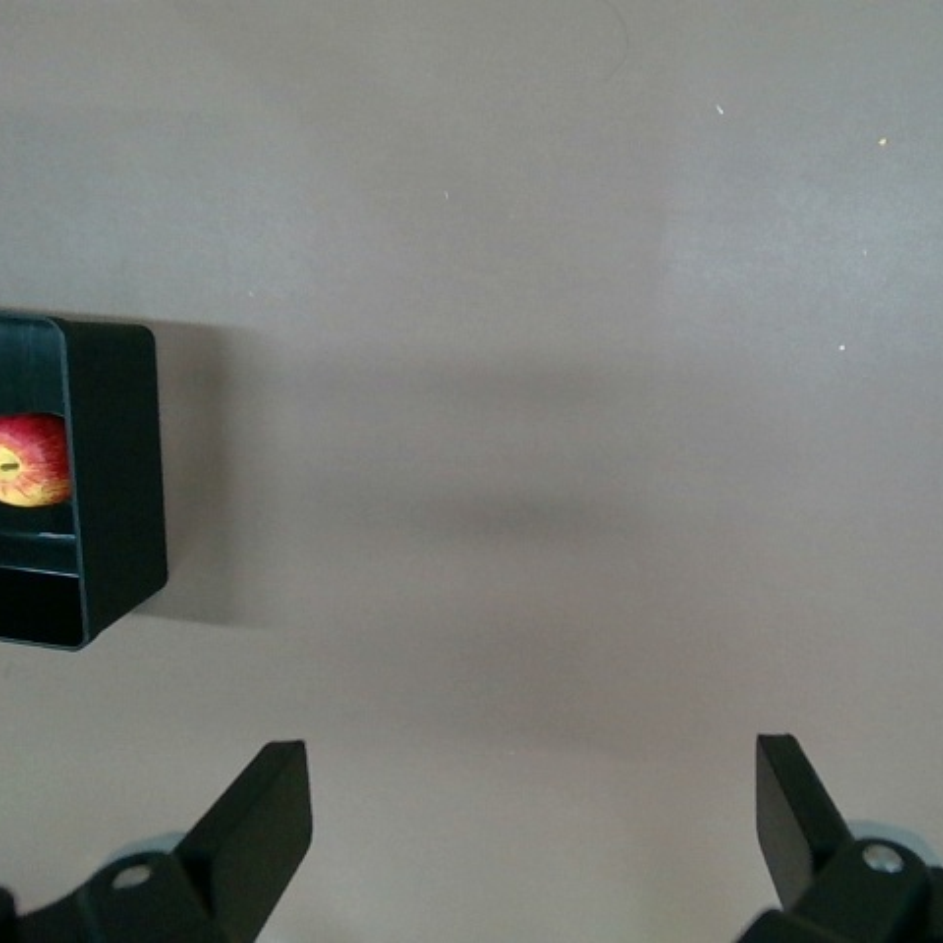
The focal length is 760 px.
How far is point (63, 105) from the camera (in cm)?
57.1
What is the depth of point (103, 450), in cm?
54.3
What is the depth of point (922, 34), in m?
0.48
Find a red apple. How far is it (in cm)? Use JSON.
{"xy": [22, 450], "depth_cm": 56.4}
